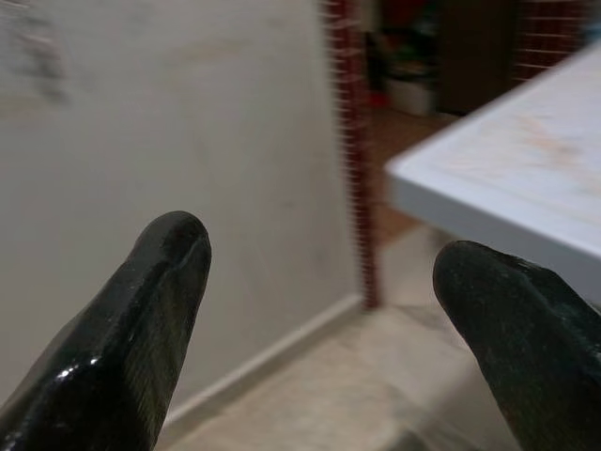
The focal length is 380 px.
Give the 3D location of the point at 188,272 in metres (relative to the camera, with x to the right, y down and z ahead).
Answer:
(-0.025, 0.011, 0.083)

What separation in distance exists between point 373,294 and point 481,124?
716 mm

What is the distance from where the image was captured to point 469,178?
362 mm

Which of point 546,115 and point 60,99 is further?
point 60,99

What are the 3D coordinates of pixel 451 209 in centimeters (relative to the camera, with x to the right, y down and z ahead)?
(13.5, -1.3, 34.7)

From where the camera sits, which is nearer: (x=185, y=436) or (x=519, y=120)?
(x=519, y=120)

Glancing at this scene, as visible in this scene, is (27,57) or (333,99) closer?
(27,57)

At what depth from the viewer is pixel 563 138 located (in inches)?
15.31

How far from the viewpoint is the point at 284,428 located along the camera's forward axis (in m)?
0.907

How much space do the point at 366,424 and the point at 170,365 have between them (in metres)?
0.934

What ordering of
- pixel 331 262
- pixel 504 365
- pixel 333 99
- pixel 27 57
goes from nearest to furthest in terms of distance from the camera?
pixel 504 365, pixel 27 57, pixel 333 99, pixel 331 262

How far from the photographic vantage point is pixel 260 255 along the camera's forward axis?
855mm

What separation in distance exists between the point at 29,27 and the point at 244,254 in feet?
1.700

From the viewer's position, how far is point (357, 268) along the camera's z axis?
102.7cm

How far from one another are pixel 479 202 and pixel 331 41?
57.9cm

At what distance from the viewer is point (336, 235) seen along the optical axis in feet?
3.092

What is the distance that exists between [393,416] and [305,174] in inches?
23.42

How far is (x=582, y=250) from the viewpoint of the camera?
26.5cm

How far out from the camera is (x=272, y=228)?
84.8 centimetres

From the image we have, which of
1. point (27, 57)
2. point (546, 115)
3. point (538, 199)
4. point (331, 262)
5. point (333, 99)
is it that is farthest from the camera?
point (331, 262)

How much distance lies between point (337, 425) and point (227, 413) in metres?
0.283

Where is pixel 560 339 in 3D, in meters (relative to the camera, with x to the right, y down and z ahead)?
(0.043, 0.019, 0.063)

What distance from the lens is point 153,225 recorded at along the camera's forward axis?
0.302ft
